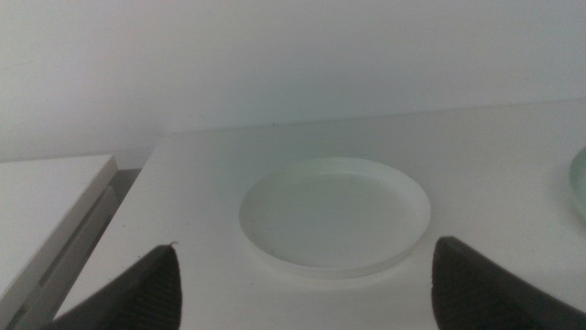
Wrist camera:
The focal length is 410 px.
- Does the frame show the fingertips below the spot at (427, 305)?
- No.
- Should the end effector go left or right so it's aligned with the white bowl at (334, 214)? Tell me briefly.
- Looks like right.
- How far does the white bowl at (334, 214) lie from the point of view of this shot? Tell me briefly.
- I'd say 0.414 m.
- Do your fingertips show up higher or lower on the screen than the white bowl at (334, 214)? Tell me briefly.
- The fingertips are lower in the photo.
